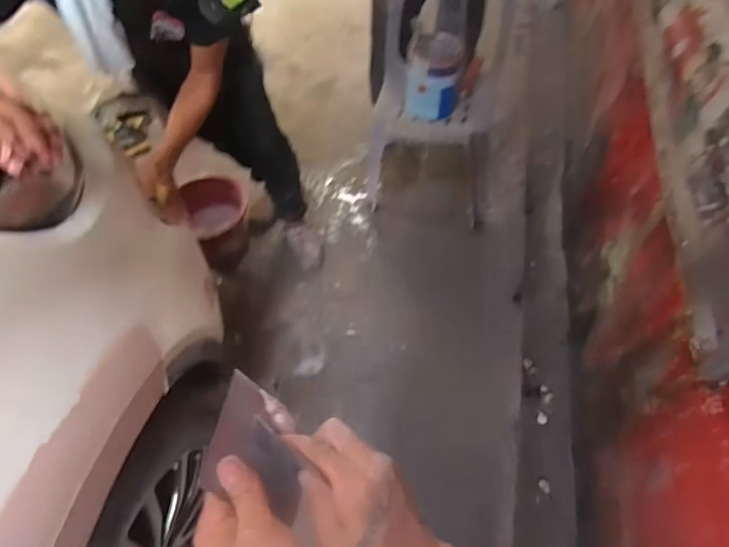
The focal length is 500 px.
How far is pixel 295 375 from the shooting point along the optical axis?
1.51 meters

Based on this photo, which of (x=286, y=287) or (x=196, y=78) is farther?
(x=286, y=287)

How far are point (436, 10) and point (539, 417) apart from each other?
4.530 feet

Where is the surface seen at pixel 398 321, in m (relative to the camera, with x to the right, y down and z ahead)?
(0.112, 0.158, 1.643)

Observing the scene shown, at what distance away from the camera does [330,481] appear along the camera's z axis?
350 mm

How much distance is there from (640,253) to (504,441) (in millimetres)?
625

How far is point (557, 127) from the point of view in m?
2.26

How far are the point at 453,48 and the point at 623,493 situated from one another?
1264 millimetres

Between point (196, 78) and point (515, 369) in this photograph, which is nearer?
point (196, 78)

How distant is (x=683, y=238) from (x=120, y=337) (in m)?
0.98

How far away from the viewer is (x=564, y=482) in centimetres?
159.8

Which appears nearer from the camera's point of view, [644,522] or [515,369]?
[644,522]

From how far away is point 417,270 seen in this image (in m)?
1.70

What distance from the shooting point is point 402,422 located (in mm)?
1485

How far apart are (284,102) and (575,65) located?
4.158ft

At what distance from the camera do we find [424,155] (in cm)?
195.0

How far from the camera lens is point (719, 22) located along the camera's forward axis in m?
0.87

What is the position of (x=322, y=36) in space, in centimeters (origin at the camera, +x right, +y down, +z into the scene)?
(-19.3, -108.8, 229.5)

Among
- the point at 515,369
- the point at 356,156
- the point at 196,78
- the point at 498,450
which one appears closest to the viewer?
the point at 196,78

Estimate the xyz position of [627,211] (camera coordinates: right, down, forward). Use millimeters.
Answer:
(761, -180, 1428)

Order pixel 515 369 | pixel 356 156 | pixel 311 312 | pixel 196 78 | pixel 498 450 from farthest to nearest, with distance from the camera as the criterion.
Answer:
pixel 356 156, pixel 311 312, pixel 515 369, pixel 498 450, pixel 196 78

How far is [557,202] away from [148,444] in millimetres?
1753

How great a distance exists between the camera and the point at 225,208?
1651 millimetres
